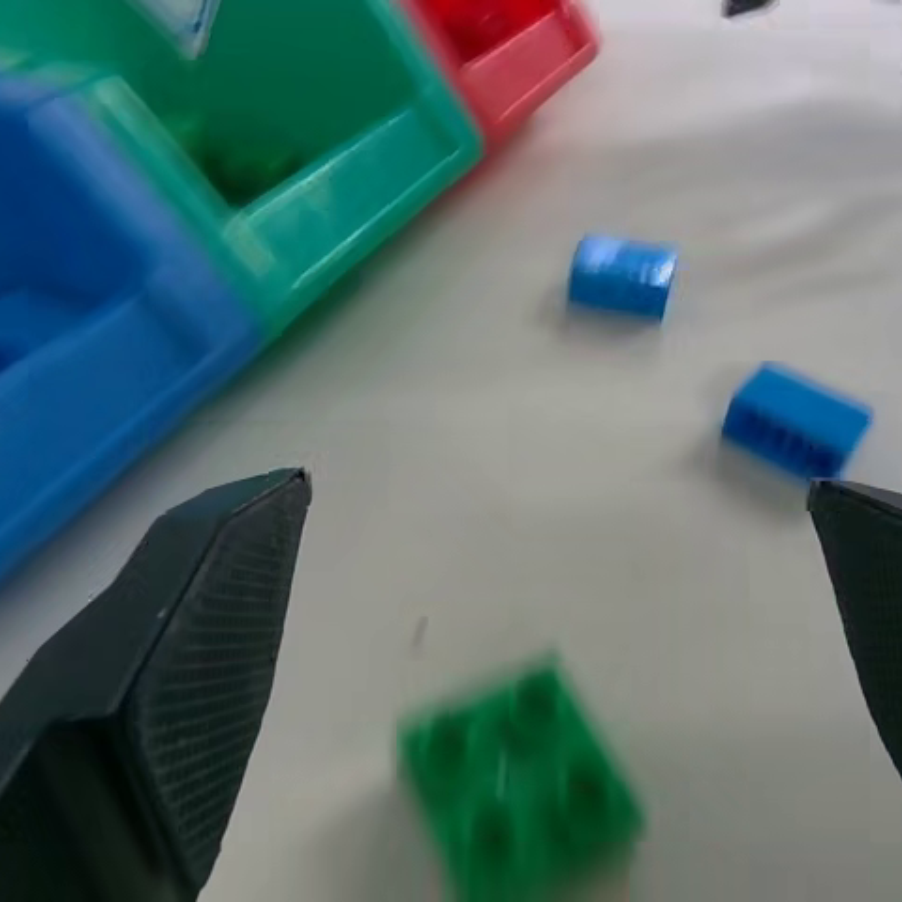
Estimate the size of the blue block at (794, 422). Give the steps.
True span ≈ 3.1 cm
Edge pixels: (735, 393), (851, 451)
Apparent span = √((851 - 735)² + (451 - 393)²) = 130 px
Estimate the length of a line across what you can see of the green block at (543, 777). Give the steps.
True span ≈ 2.9 cm
Edge pixels: (431, 828), (608, 749)
Apparent span = √((608 - 431)² + (828 - 749)²) = 194 px
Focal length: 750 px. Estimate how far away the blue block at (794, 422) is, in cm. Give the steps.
Depth = focal length × true span / apparent span = 750 × 3.1 / 130 = 17.9 cm
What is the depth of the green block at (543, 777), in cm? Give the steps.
Depth = focal length × true span / apparent span = 750 × 2.9 / 194 = 11.2 cm
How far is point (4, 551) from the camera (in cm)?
13.6
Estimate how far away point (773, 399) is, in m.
0.189
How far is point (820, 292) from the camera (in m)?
0.236
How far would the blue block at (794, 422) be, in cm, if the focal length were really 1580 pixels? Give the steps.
Depth = focal length × true span / apparent span = 1580 × 3.1 / 130 = 37.7 cm
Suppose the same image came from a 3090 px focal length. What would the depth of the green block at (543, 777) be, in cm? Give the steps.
Depth = focal length × true span / apparent span = 3090 × 2.9 / 194 = 46.2 cm
